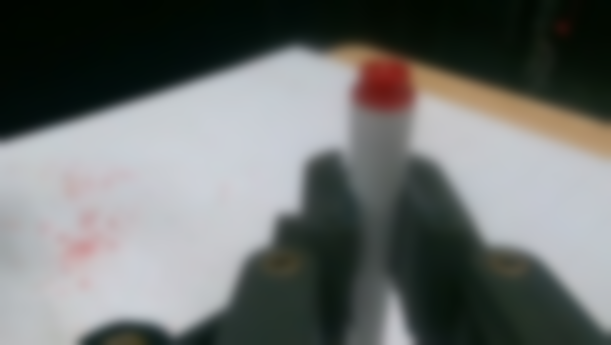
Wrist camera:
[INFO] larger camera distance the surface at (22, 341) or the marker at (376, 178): the surface at (22, 341)
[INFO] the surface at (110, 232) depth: 304 mm
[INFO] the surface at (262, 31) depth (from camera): 1334 mm
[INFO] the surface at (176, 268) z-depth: 272 mm
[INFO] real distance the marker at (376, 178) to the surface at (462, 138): 319 mm
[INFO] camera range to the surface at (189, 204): 324 mm
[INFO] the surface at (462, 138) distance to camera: 380 mm
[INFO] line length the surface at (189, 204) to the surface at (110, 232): 52 mm
